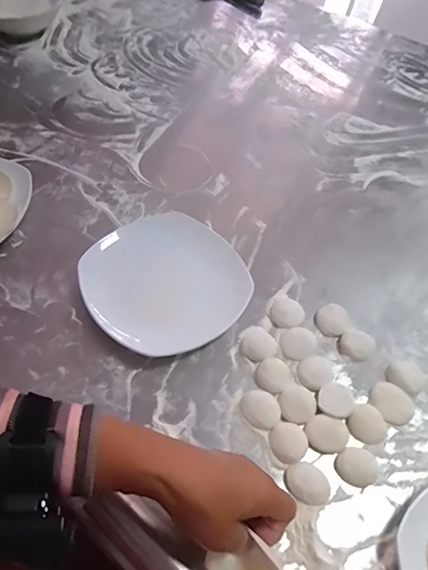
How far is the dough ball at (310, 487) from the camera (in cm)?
38.3
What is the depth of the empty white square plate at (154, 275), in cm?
50.2
